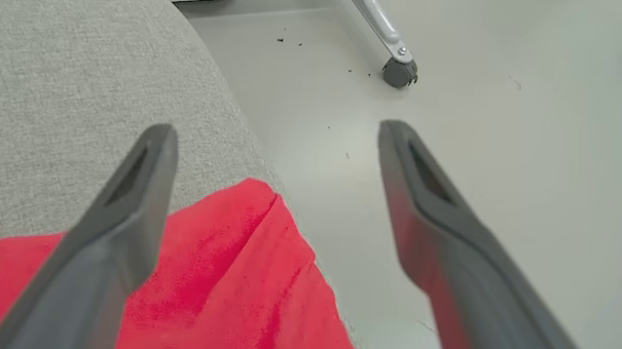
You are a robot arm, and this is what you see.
the spot at (109, 261) camera distance = 0.08 m
depth at the spot at (41, 63) = 0.28 m
the spot at (105, 316) camera range = 0.07 m
the spot at (499, 36) camera range = 1.34 m
depth at the spot at (22, 244) = 0.19 m
measured depth of the spot at (22, 234) = 0.22 m
distance from the spot at (41, 63) to the spot at (299, 159) = 0.54 m
the spot at (299, 159) camera depth = 0.80 m
